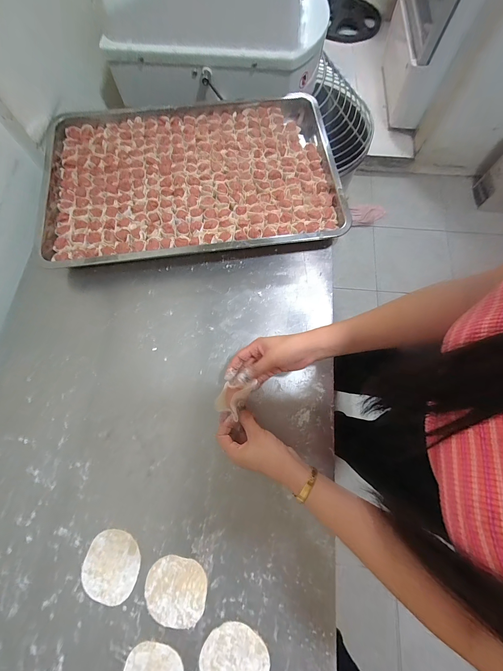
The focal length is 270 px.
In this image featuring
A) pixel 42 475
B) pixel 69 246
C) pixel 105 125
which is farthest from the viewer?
pixel 105 125

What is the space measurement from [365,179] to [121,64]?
1420 millimetres

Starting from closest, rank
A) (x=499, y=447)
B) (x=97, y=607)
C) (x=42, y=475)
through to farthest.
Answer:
1. (x=499, y=447)
2. (x=97, y=607)
3. (x=42, y=475)

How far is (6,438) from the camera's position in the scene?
0.45 m

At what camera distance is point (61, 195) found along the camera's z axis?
55.4cm

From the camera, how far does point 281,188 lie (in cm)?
56.0

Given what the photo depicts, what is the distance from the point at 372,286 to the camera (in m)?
1.43

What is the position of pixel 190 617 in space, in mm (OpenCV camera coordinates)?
(-84, 390, 377)

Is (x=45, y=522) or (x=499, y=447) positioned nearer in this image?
(x=499, y=447)

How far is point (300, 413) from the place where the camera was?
45.7 centimetres

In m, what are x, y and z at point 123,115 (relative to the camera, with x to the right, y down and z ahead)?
(-0.291, -0.498, 0.619)

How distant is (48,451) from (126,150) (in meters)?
0.61

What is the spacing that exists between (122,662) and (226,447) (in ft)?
1.02

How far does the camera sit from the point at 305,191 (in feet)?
1.82

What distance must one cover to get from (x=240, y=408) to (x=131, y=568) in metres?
0.27

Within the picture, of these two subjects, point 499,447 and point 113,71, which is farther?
point 113,71

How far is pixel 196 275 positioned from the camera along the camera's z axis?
53.8 centimetres

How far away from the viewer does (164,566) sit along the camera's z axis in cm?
39.3

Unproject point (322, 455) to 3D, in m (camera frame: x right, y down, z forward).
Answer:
(0.115, 0.192, 0.438)

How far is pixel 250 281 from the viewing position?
0.53m

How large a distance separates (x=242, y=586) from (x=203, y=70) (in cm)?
102.5

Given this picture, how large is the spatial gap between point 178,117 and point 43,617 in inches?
36.42

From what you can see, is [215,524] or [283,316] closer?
[215,524]
